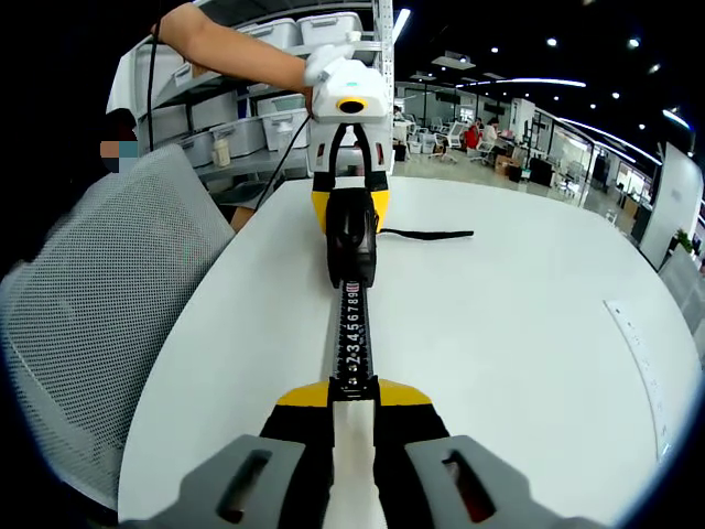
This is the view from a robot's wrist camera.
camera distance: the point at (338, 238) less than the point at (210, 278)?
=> yes
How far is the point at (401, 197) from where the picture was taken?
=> 0.430 m
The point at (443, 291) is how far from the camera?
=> 0.231 m
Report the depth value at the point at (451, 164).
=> 3.607 m
